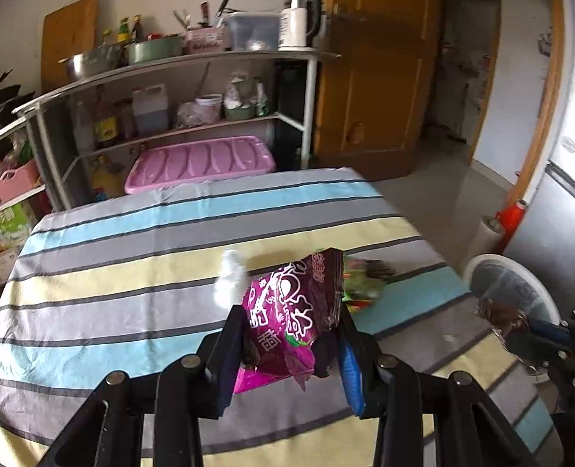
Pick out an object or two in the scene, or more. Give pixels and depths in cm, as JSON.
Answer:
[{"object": "striped tablecloth", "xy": [122, 292], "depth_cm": 22.3}, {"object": "metal shelf rack", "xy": [200, 58], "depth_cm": 69.5}, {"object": "pink tub lid", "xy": [203, 161], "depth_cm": 90.4}, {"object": "magenta snack bag", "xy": [291, 309], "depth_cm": 9.6}, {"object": "white crumpled tissue", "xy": [230, 277], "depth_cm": 21.9}]

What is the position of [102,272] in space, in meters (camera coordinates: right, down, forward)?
(-0.209, 0.042, 0.239)

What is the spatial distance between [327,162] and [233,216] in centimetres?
106.1

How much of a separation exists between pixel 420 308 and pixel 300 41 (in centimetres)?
90.8

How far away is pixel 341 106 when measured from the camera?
1.128 meters

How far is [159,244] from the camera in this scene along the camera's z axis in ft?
0.920

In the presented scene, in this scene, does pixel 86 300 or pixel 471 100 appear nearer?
pixel 86 300

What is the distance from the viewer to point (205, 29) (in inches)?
29.34

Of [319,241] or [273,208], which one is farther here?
[273,208]

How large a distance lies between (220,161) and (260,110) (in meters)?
0.430

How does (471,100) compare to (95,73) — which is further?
(471,100)

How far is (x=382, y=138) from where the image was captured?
1.354 meters

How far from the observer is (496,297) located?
14.45 inches

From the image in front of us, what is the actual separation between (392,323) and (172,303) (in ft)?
0.670

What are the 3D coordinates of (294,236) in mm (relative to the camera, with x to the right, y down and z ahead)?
(8, 3, 304)

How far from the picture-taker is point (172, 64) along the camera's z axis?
2.243 feet

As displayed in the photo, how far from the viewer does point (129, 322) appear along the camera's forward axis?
0.650 feet

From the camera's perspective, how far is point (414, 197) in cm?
144.4
